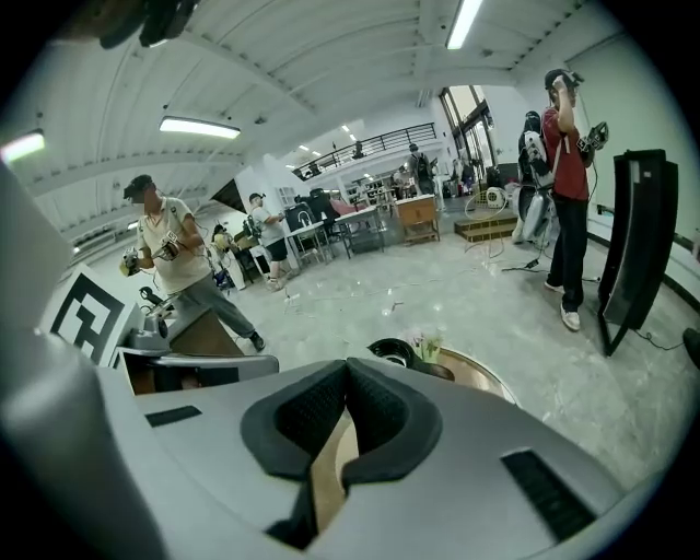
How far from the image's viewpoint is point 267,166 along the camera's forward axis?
2930 mm

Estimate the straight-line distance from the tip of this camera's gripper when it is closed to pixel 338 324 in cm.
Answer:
135.4

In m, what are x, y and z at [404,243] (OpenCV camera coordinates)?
(0.991, -0.584, 2.825)

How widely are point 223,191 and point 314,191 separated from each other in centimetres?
273.9

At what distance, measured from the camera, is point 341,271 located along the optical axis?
8.219ft

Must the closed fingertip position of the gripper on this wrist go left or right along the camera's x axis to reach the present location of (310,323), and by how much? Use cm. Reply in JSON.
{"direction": "left", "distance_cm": 36.7}

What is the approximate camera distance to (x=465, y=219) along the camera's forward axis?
2411 mm

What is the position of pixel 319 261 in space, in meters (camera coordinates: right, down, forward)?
(-0.586, -0.290, 3.334)

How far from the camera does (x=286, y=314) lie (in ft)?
6.03

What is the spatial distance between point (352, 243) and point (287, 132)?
251.8 cm

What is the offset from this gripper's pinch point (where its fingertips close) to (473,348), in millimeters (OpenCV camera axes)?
(742, 375, 686)

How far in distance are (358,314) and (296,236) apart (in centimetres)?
252.4

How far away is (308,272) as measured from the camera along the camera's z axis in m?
2.93

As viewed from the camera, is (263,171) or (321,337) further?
(263,171)

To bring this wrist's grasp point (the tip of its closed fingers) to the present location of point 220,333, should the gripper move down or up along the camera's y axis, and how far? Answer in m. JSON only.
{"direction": "down", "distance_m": 0.182}

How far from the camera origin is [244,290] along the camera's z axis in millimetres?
3319

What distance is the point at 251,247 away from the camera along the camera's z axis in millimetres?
3467

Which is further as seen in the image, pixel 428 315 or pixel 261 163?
pixel 261 163

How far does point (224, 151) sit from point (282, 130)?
1.19m

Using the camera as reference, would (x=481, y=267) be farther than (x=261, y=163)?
No

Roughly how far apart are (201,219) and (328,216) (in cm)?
409.7

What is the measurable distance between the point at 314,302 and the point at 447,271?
1522 millimetres

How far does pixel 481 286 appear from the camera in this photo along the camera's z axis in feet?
4.00

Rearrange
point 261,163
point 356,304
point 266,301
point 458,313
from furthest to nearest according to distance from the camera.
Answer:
point 261,163 > point 266,301 > point 356,304 > point 458,313

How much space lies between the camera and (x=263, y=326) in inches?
68.84

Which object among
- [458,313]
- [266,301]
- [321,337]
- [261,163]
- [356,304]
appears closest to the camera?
[458,313]

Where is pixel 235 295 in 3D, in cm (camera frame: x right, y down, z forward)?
(-246.8, 43.4, 319.0)
